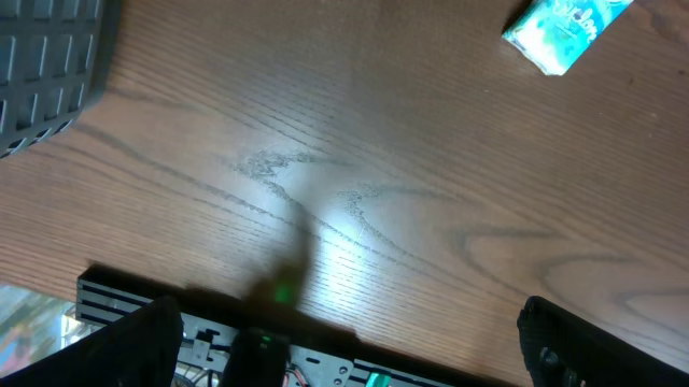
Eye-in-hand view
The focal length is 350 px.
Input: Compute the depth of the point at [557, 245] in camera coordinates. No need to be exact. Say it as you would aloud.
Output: Three hundred forty-five millimetres.
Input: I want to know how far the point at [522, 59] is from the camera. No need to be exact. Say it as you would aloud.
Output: Two hundred eighty-two millimetres.
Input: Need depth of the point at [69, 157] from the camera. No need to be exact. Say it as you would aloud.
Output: Three hundred thirty millimetres.
